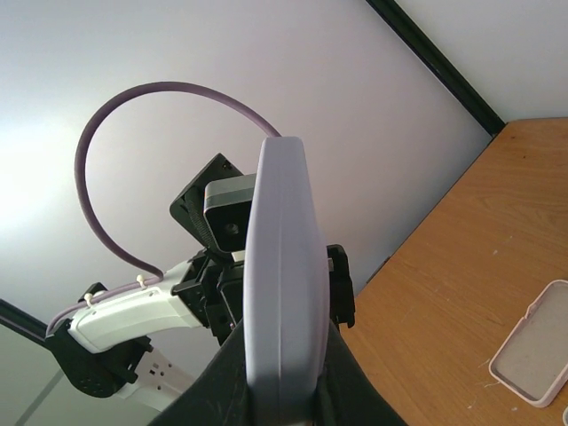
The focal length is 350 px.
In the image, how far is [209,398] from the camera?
57mm

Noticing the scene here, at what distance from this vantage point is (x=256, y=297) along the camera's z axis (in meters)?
0.063

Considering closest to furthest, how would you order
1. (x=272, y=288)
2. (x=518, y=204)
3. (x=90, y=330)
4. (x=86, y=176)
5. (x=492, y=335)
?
1. (x=272, y=288)
2. (x=90, y=330)
3. (x=492, y=335)
4. (x=518, y=204)
5. (x=86, y=176)

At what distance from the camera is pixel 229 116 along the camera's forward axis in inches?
29.05

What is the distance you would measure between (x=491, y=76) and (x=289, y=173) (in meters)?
0.788

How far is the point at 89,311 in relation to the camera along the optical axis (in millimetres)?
411

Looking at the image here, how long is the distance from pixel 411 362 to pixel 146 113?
67.6 cm

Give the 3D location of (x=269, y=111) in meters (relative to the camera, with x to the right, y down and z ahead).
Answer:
(-0.031, -0.216, 0.751)

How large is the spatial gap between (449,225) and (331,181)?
0.268 metres

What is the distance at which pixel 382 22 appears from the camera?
0.744 metres

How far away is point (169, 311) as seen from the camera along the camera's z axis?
1.204ft

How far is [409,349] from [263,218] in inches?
23.10

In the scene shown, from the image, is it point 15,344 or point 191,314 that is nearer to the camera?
point 191,314

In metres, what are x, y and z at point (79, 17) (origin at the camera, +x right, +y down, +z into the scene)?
(-0.390, -0.370, 0.655)

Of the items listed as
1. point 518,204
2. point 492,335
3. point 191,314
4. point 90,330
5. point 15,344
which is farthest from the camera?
point 15,344

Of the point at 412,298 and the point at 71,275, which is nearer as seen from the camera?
the point at 412,298

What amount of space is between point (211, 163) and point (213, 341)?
677 mm

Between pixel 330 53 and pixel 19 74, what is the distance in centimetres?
61.9

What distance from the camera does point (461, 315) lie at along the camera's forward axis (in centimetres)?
53.3

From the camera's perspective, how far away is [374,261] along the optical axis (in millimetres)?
864

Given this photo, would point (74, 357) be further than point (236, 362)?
Yes

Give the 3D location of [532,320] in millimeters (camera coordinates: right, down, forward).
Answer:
(319, 140, 439)

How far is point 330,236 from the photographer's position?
83.5cm
